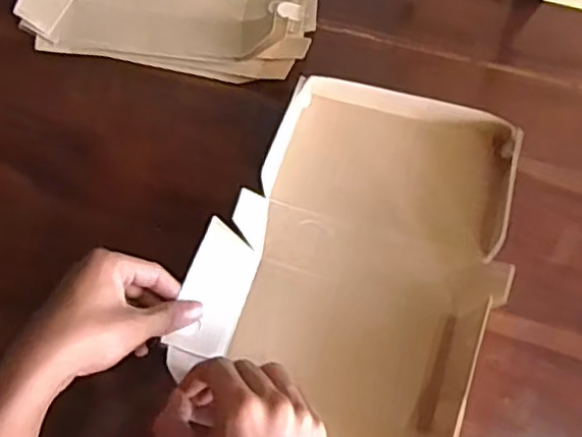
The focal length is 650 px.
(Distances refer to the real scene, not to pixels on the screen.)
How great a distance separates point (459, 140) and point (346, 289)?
6.21 inches

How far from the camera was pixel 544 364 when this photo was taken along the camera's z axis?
19.72 inches

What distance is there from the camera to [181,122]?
551mm

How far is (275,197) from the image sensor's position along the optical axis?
0.534 metres

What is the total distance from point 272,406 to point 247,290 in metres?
0.139

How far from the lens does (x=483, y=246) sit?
51.6 cm

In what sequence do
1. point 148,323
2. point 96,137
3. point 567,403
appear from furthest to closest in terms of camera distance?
point 96,137, point 567,403, point 148,323

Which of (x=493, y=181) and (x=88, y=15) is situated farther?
(x=88, y=15)

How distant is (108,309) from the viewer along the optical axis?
15.98 inches

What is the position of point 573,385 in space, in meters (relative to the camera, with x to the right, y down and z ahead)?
(0.215, 0.127, 0.498)

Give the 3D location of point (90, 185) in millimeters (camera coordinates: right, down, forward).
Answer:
(-164, -27, 523)

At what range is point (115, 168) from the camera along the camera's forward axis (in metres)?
0.532

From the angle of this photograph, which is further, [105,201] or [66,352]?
[105,201]

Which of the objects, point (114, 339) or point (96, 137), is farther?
point (96, 137)

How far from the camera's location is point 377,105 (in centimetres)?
55.3

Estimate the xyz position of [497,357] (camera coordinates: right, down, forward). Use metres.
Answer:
(0.157, 0.105, 0.495)

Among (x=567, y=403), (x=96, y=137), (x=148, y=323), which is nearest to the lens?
(x=148, y=323)

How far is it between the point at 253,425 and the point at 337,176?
0.239m

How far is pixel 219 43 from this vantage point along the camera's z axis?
1.923 feet

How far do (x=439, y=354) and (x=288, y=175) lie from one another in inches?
7.33

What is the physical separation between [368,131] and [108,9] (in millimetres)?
270

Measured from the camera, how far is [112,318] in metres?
0.404
